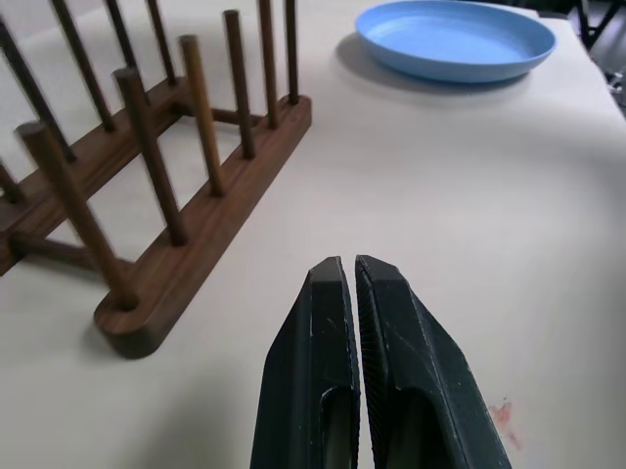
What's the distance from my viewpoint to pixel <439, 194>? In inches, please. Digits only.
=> 9.4
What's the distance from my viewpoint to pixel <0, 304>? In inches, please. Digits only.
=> 7.0
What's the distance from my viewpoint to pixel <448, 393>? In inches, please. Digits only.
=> 2.4
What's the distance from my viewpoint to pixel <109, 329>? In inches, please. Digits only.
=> 5.8
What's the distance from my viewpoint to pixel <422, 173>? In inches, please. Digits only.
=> 10.0
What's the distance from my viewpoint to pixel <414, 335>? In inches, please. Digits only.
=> 2.7
